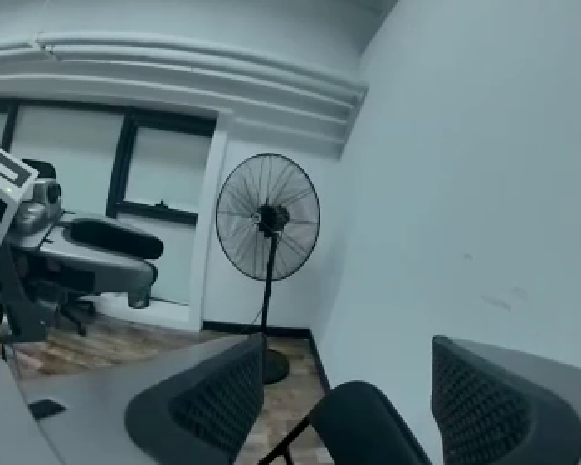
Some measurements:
estimated depth of the point at (281, 321): 2.14 m
the point at (425, 432)/the point at (185, 220) farther from lens: The point at (185, 220)
d(the point at (281, 321), the point at (185, 220)): 1.23 m
range the point at (219, 103) to the point at (362, 414): 2.19 m
the point at (362, 414) camera range: 0.43 m
the point at (503, 223) depth estimate: 0.41 m
